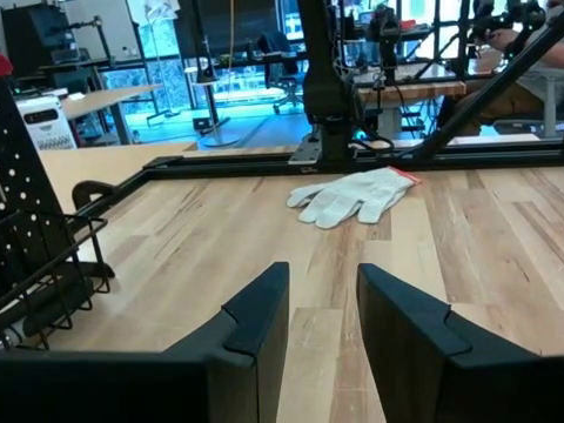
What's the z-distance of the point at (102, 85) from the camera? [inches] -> 149.6 inches
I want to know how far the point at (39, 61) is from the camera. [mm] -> 3637 millimetres
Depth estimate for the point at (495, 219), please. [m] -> 0.450 metres
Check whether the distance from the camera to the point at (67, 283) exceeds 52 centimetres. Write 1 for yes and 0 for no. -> 0
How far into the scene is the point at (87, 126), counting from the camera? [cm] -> 392.5 centimetres
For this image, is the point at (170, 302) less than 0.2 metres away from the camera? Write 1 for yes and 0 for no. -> 0
